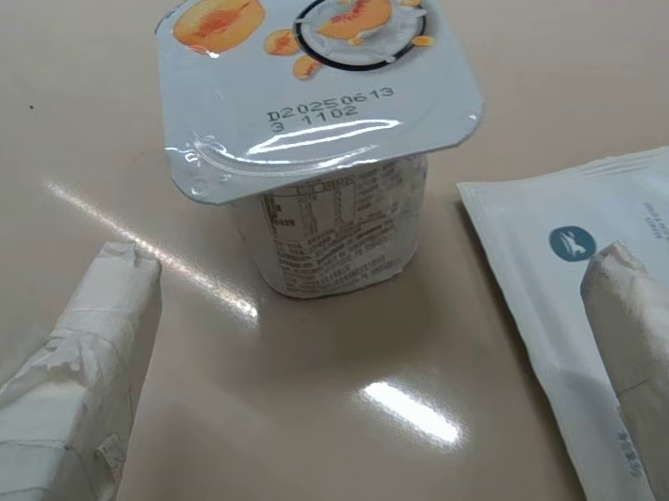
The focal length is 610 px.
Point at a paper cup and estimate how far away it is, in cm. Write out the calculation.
Location: (331, 227)
Edge pixels: (254, 257), (420, 211)
Span in the image = √((420 - 254)² + (257 - 211)²) = 172 px
Real span ≈ 4.5 cm
Distance = focal length × real span / span in the image = 610 × 4.5 / 172 = 16.0 cm
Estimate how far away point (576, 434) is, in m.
0.143
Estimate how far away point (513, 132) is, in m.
0.195
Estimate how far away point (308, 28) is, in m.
0.137
